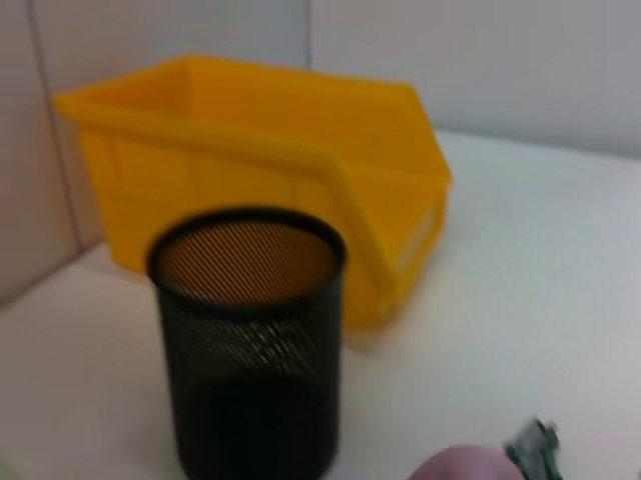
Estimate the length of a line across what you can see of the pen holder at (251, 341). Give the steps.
Actual span ≈ 7.2 cm
Opposite edges: (164, 344), (340, 344)
Span in pixels = 340 - 164 = 176 px
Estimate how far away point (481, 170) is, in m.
0.60
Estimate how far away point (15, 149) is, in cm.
38.0
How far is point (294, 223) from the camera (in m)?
0.28
